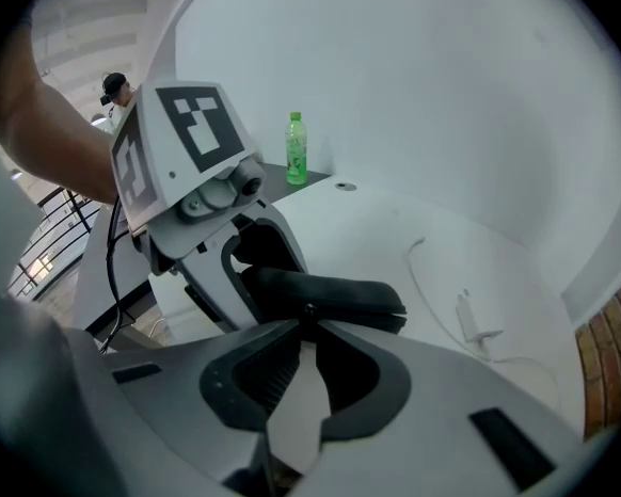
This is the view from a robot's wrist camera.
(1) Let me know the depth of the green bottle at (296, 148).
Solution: 443 millimeters
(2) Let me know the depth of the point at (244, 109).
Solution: 611 millimeters
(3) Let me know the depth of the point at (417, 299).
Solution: 191 millimeters
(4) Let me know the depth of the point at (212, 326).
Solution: 176 millimeters
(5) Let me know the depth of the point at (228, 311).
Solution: 106 millimeters
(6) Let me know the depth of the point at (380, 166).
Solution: 465 millimeters
